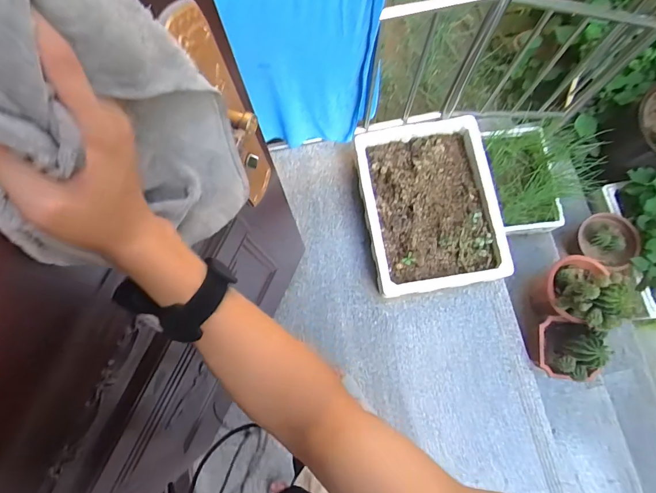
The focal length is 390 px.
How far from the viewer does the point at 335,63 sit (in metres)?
0.975

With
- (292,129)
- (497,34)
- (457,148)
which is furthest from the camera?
(497,34)

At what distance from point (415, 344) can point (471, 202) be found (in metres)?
0.531

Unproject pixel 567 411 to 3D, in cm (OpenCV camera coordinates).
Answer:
(83.5, 57.4, 135.3)

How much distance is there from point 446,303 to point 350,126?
702 mm

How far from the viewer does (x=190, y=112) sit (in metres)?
0.365

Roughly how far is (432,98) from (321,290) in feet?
3.891

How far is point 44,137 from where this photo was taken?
192 millimetres

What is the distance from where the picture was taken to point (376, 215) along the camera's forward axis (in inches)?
52.57

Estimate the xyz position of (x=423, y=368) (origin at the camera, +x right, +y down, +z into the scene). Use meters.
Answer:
(0.332, 0.425, 1.355)

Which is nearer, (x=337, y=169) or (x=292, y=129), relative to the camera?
(x=292, y=129)

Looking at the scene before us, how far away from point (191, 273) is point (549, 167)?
4.808 feet

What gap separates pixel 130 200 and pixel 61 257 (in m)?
0.077

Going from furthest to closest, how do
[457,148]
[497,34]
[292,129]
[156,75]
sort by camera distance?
[497,34] → [457,148] → [292,129] → [156,75]

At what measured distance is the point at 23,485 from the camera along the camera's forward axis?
0.398 meters

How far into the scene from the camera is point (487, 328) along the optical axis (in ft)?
4.470

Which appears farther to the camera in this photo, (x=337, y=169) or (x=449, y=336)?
(x=337, y=169)

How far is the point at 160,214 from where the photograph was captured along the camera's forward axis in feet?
1.029

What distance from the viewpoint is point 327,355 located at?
4.506 ft

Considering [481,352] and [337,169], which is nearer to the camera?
[481,352]

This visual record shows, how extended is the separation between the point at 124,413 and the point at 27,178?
468 millimetres

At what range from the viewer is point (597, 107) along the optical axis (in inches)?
60.94

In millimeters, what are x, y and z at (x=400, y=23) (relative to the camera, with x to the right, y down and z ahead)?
(384, -1174, 2050)
